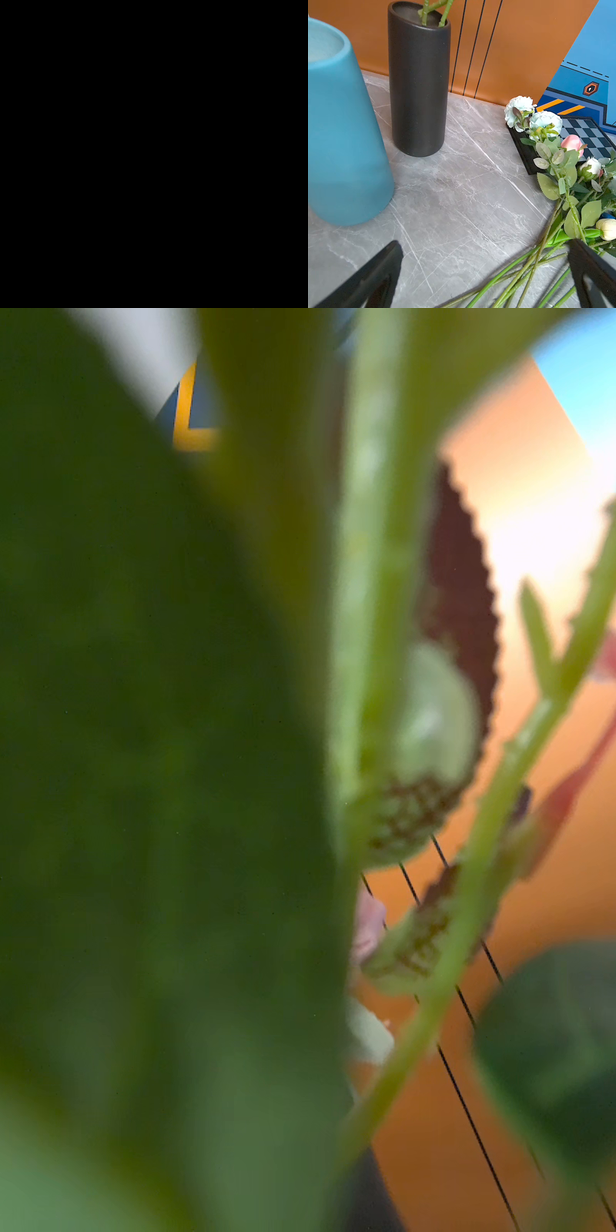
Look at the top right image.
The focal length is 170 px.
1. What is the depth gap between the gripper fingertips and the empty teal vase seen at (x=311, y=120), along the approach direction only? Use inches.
2.1 in
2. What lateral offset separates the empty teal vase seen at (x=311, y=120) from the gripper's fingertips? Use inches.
left by 4.8 in
